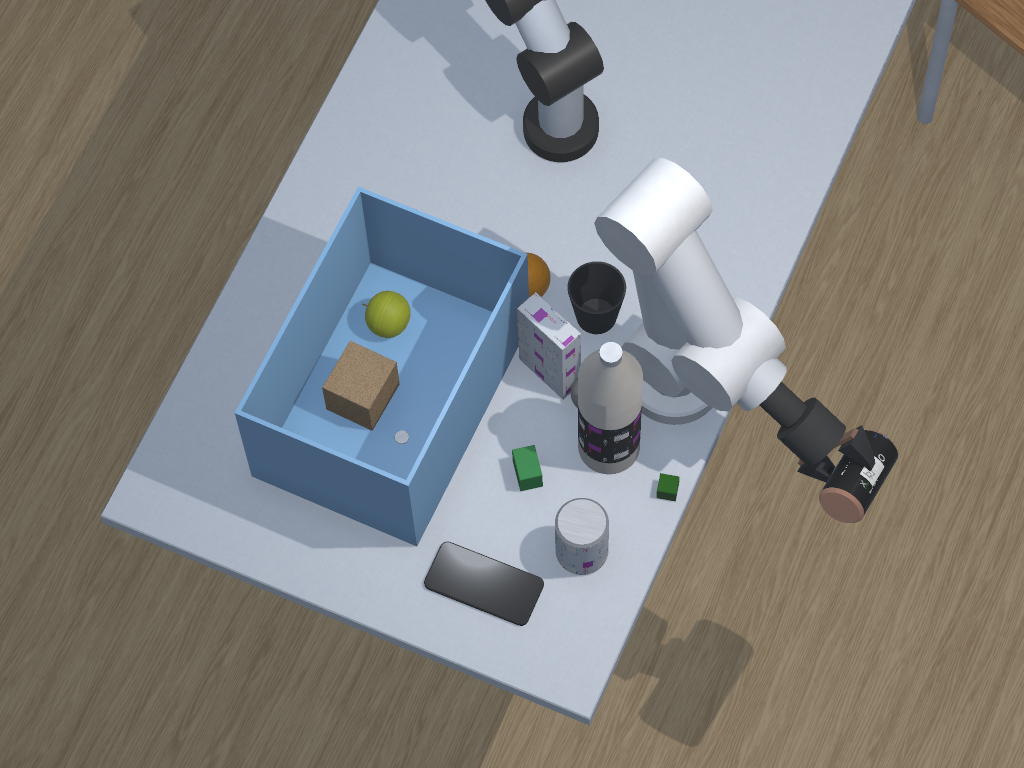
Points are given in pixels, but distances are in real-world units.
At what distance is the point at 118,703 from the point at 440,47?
1234 mm

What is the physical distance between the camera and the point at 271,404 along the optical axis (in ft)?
13.053

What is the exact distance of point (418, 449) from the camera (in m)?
4.058

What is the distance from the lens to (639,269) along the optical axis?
3717 mm

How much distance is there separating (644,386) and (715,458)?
853 mm

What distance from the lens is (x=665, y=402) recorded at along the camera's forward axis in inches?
159.23

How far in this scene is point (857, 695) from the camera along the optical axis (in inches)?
185.12

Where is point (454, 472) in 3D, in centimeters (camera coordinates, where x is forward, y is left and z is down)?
(404.3, 8.1, 12.5)

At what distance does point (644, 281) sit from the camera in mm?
3782

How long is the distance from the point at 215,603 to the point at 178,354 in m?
0.471

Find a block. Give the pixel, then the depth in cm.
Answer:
(527, 468), 399.9 cm

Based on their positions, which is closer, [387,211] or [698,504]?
[387,211]

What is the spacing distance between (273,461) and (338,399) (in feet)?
0.466

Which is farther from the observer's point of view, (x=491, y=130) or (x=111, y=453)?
(x=111, y=453)

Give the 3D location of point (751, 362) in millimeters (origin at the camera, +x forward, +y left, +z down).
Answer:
(3785, -317, -28)

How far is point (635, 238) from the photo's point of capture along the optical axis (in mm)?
3651

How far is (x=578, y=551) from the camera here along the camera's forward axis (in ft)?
12.765

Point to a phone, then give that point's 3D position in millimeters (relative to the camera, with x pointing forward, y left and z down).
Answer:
(484, 583), at (3965, 38, 277)
